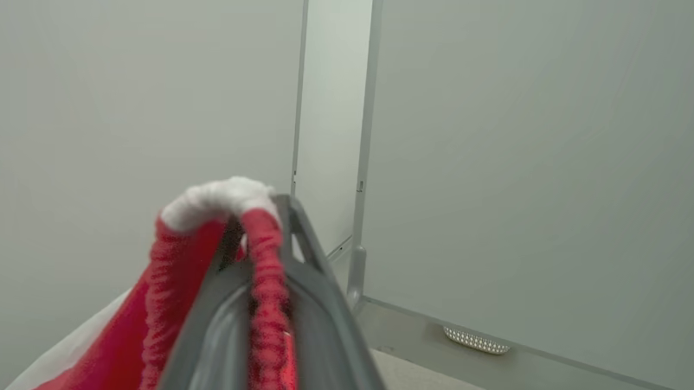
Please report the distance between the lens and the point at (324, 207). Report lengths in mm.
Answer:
About 1367 millimetres.
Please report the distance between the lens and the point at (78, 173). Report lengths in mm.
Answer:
About 656 millimetres.
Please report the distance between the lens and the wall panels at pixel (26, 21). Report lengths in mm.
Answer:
About 529 millimetres.
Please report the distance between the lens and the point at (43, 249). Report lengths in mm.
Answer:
About 624 millimetres.
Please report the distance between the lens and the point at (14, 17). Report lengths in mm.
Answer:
About 514 millimetres.
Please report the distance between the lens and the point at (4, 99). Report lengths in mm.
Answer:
About 525 millimetres.
